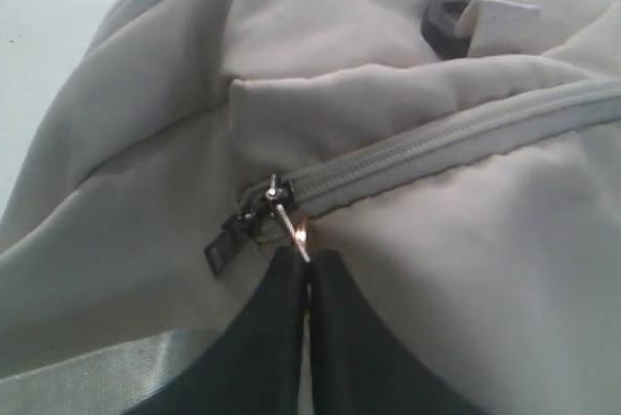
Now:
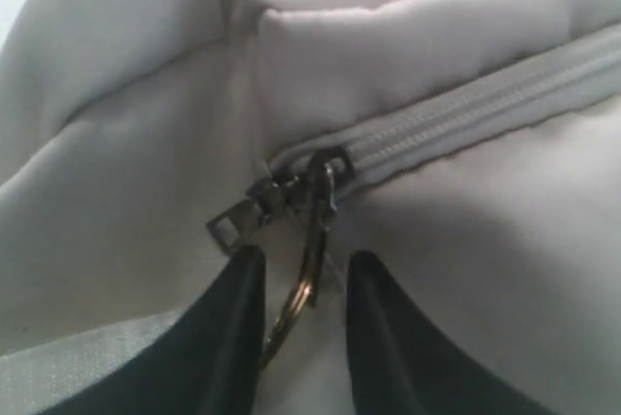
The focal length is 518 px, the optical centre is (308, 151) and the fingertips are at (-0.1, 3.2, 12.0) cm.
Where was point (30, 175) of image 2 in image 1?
[57, 219]
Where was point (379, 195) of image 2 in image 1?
[319, 225]
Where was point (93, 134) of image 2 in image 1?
[105, 186]
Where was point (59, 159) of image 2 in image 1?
[80, 206]
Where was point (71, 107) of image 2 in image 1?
[88, 166]
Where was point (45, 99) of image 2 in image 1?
[70, 162]
